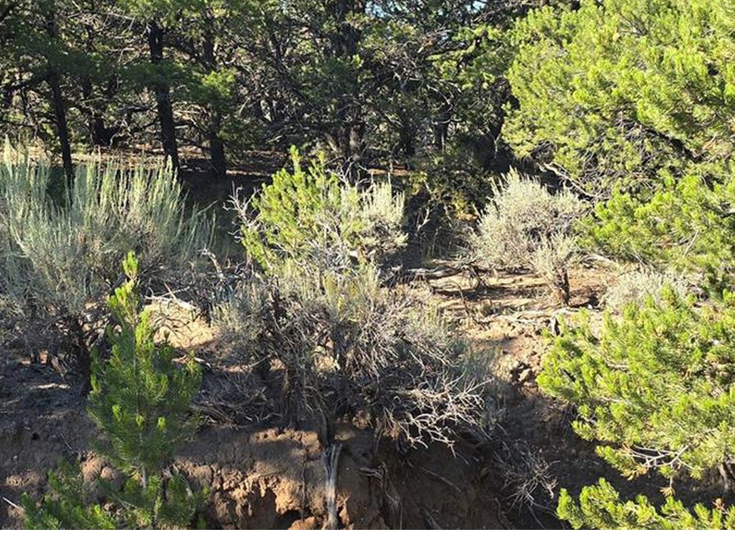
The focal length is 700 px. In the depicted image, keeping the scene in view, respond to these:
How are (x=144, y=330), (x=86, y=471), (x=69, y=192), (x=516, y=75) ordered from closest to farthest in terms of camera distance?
(x=144, y=330) < (x=86, y=471) < (x=69, y=192) < (x=516, y=75)

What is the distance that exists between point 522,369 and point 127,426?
3601 millimetres

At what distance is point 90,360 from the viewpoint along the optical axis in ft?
13.3

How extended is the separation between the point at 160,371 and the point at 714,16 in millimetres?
3405

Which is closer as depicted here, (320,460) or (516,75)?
(320,460)

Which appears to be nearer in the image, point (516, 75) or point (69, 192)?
point (69, 192)

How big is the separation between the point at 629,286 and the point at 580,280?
47.1 inches

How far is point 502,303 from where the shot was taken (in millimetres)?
7208

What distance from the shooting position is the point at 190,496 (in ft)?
10.1

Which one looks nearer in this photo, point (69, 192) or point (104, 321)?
point (104, 321)

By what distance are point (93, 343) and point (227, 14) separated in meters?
5.66

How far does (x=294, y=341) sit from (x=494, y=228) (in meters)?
4.01

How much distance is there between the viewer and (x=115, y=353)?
2.84m

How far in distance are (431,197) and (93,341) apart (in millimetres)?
6746

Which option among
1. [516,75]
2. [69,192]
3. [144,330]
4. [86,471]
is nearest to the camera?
[144,330]

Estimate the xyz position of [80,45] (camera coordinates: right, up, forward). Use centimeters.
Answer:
(-420, 332, 934)

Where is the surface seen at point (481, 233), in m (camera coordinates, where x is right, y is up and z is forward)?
(1.23, 0.53, 8.61)

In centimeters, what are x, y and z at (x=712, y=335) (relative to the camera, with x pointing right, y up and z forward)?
(135, -20, 335)

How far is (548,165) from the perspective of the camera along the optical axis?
314 inches

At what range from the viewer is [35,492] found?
3.69 metres

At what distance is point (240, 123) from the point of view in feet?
34.3

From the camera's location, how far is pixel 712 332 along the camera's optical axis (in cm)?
335

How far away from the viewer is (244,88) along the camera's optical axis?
33.4 ft
